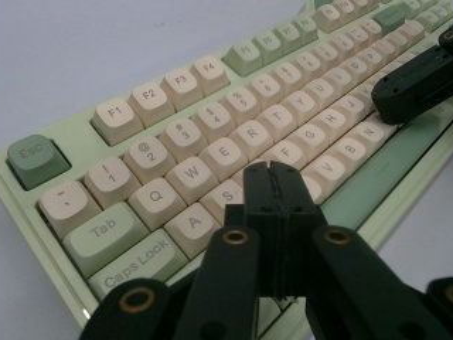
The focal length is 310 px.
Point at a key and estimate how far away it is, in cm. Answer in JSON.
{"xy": [68, 207], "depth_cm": 11.7}
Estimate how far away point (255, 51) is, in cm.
18.3
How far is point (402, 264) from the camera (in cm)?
15.4
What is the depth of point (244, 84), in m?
0.179
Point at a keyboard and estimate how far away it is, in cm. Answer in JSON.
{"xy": [116, 184], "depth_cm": 12.5}
